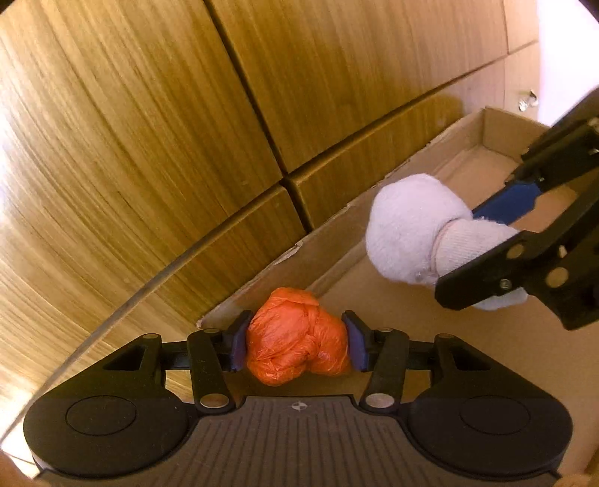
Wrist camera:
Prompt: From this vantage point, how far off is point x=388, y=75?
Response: 13.9 cm

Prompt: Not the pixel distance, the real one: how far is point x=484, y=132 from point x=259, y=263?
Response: 25.0 cm

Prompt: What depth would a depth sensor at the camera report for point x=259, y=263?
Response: 15.8 cm

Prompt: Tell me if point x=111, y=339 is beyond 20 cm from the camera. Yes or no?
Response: no

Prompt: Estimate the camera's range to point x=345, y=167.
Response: 15.4 cm

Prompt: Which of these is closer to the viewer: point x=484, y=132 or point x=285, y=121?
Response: point x=285, y=121

